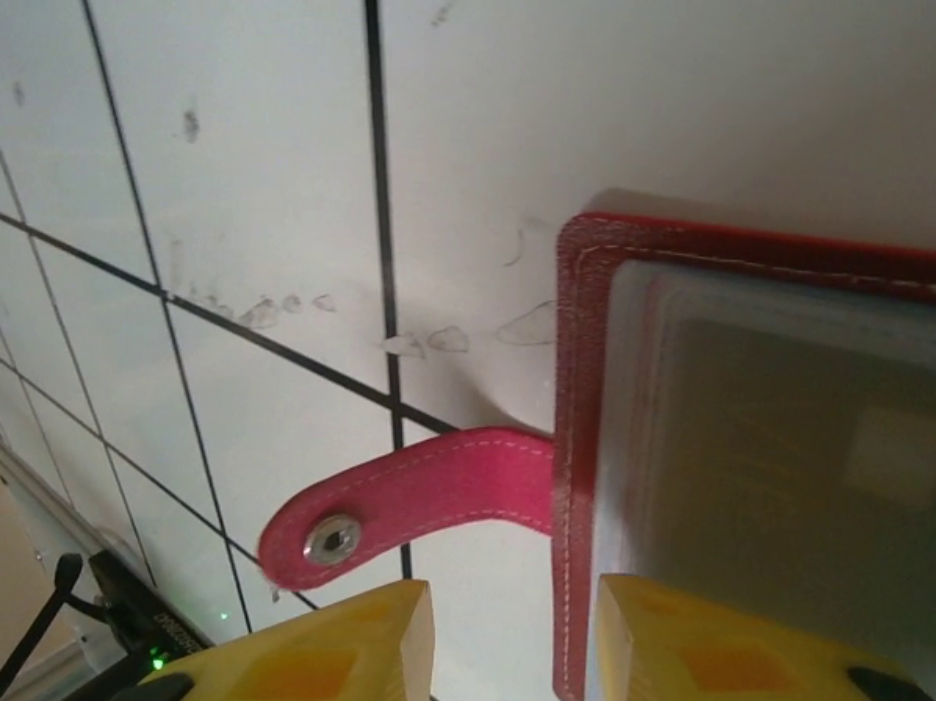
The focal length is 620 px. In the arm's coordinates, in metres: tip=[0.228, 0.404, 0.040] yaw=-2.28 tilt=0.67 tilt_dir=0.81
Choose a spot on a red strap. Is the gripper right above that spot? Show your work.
Red strap: at (424, 492)
Spot straight below the gripper: (585, 540)
Offset right in the image ≈ -0.029 m
Offset up in the image ≈ 0.004 m
Image right, in the arm's axes = (cos(yaw), sin(yaw)) = (cos(-2.28), sin(-2.28)) = (-0.651, -0.759)
Image up, in the arm's axes = (-sin(yaw), cos(yaw)) = (0.759, -0.651)
Move = offset right * image right + offset up * image up = -0.029 * (-0.651, -0.759) + 0.004 * (0.759, -0.651) = (0.022, 0.019) m
Target = tip + move = (0.228, 0.404) + (0.022, 0.019) = (0.250, 0.423) m
Distance to move = sqrt(0.022^2 + 0.019^2) = 0.029 m
Lined up (within 0.02 m)? 0.029 >= 0.02, so no
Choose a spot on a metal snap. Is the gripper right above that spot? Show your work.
Metal snap: at (334, 540)
Spot straight below the gripper: (585, 540)
Offset right in the image ≈ -0.033 m
Offset up in the image ≈ 0.002 m
Image right, in the arm's axes = (cos(yaw), sin(yaw)) = (cos(-2.28), sin(-2.28)) = (-0.651, -0.759)
Image up, in the arm's axes = (-sin(yaw), cos(yaw)) = (0.759, -0.651)
Move = offset right * image right + offset up * image up = -0.033 * (-0.651, -0.759) + 0.002 * (0.759, -0.651) = (0.023, 0.024) m
Target = tip + move = (0.228, 0.404) + (0.023, 0.024) = (0.251, 0.428) m
Distance to move = sqrt(0.023^2 + 0.024^2) = 0.033 m
Lined up (within 0.02 m)? 0.033 >= 0.02, so no
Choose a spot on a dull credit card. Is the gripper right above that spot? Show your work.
Dull credit card: at (816, 517)
Spot straight below the gripper: (585, 540)
Offset right in the image ≈ 0.034 m
Offset up in the image ≈ 0.023 m
Image right, in the arm's axes = (cos(yaw), sin(yaw)) = (cos(-2.28), sin(-2.28)) = (-0.651, -0.759)
Image up, in the arm's axes = (-sin(yaw), cos(yaw)) = (0.759, -0.651)
Move = offset right * image right + offset up * image up = 0.034 * (-0.651, -0.759) + 0.023 * (0.759, -0.651) = (-0.005, -0.041) m
Target = tip + move = (0.228, 0.404) + (-0.005, -0.041) = (0.223, 0.363) m
Distance to move = sqrt((-0.005)^2 + (-0.041)^2) = 0.041 m
Lined up (within 0.02 m)? 0.041 >= 0.02, so no
